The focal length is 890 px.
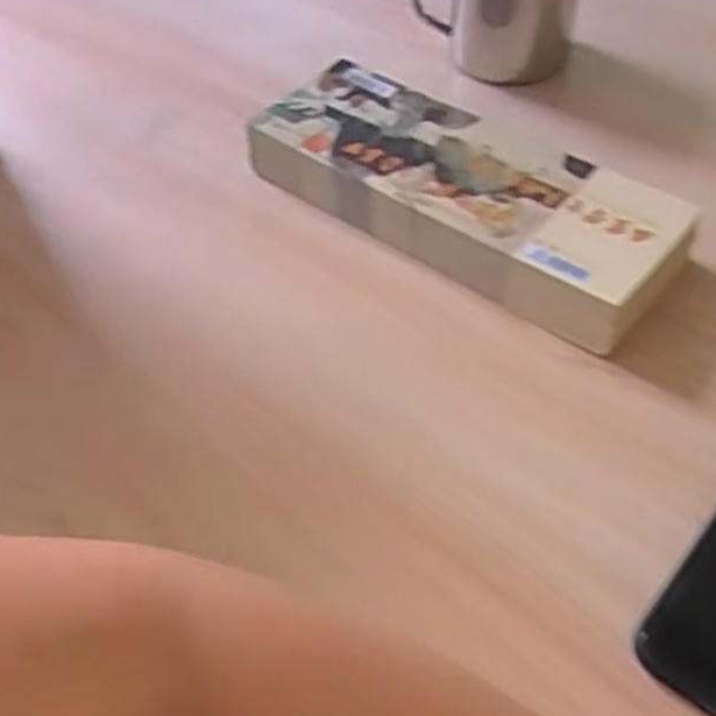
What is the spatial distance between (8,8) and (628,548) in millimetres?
658

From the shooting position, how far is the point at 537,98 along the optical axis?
0.610 m

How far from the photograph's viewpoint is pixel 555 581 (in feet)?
1.314

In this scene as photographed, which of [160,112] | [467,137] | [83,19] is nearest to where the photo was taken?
[467,137]

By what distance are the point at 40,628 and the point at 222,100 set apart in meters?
0.507

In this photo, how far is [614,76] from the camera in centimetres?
61.0

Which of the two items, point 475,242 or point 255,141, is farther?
point 255,141

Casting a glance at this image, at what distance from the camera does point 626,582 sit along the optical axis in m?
0.396

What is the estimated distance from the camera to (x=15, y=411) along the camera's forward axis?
1.614ft

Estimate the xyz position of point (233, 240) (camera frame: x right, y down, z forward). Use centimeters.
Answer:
(-7.7, -7.3, 54.3)

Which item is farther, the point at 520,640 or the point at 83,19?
the point at 83,19

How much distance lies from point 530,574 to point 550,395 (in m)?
0.101

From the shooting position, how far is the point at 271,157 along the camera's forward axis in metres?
0.567

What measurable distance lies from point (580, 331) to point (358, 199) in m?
0.159

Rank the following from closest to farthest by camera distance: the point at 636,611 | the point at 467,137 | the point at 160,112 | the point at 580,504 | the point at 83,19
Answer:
the point at 636,611 → the point at 580,504 → the point at 467,137 → the point at 160,112 → the point at 83,19

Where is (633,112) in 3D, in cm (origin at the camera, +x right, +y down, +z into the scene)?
(18.1, -16.2, 58.6)

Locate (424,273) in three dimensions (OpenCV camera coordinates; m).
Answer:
(0.039, -0.050, 0.519)

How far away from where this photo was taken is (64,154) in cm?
62.5

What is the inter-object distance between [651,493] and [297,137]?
0.985 feet

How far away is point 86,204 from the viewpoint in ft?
1.872

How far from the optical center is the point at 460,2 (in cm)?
63.8

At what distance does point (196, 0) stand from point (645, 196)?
0.436 m

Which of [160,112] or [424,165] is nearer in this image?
[424,165]
